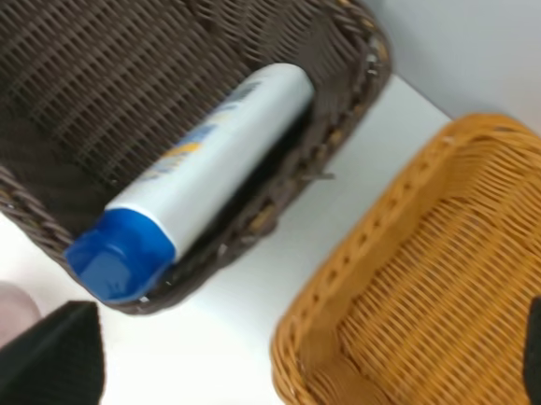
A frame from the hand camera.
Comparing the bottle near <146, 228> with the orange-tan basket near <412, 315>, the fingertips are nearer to the bottle.
